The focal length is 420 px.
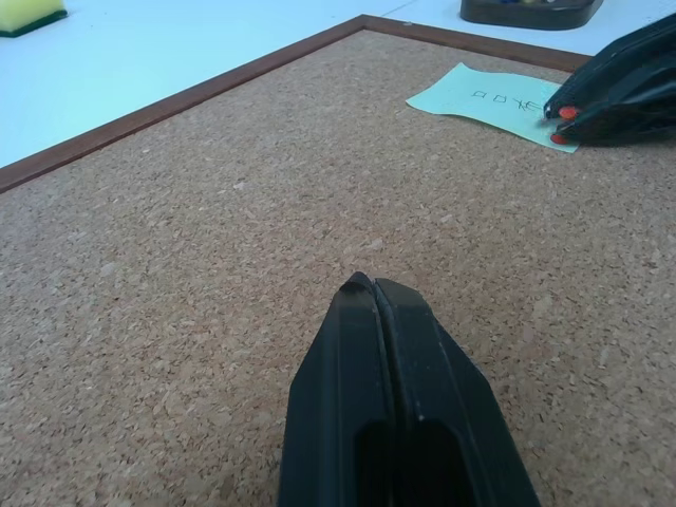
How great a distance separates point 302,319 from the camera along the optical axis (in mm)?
112

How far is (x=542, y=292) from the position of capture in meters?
0.110

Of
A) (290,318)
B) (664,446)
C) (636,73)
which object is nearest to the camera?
(664,446)

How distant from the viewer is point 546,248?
121mm

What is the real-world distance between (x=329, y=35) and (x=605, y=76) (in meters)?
0.178

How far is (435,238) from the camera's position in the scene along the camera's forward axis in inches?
5.05

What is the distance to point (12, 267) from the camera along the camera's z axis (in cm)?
13.8

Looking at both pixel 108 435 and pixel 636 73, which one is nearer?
pixel 108 435

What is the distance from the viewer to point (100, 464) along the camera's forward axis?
9.0 cm

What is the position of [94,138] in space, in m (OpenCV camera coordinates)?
(-0.118, -0.056, 0.196)

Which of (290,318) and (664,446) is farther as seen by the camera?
(290,318)

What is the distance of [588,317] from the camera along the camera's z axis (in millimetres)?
104

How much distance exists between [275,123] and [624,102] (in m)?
0.138

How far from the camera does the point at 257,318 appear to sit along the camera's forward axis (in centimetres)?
11.3

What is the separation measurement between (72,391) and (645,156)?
0.197 m

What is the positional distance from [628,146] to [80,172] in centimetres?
22.3

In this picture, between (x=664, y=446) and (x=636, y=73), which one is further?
(x=636, y=73)

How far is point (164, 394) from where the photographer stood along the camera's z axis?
0.100 m

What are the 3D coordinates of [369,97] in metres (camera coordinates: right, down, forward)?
(0.014, -0.076, 0.201)

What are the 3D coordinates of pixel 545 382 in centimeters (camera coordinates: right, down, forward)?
(4.7, 2.9, 9.3)

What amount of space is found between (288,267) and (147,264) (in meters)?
0.047

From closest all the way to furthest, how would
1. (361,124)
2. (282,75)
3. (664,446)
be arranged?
(664,446), (361,124), (282,75)
